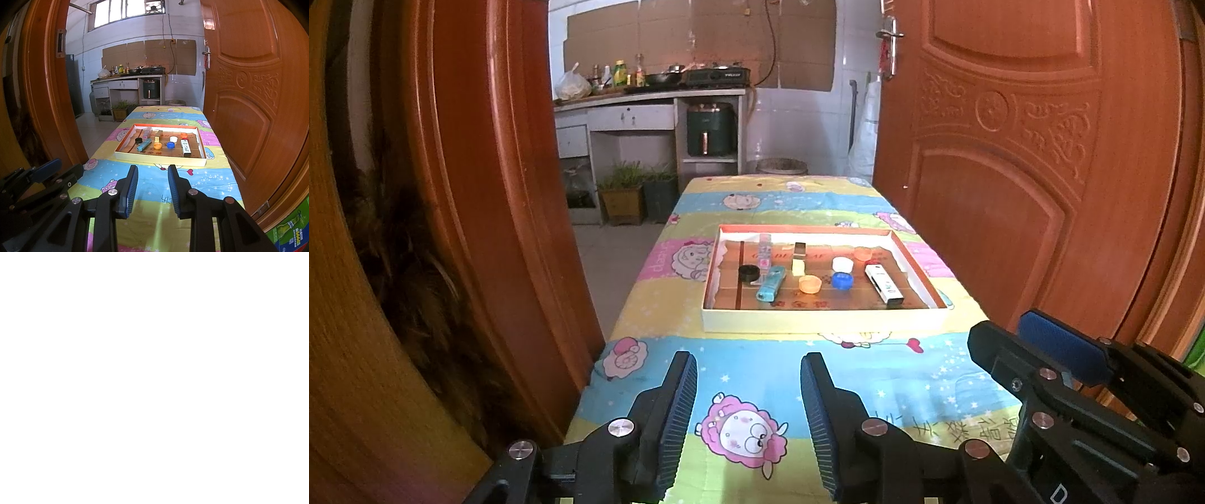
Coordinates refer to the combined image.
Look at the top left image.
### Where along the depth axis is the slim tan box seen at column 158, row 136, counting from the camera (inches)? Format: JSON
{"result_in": 19.7}

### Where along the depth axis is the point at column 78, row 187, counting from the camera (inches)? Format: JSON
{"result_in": 11.0}

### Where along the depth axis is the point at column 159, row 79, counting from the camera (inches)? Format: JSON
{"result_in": 69.2}

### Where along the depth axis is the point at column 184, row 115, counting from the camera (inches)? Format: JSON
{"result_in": 29.8}

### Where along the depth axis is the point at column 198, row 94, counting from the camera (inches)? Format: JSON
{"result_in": 81.1}

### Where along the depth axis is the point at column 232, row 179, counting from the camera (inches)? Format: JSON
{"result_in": 11.5}

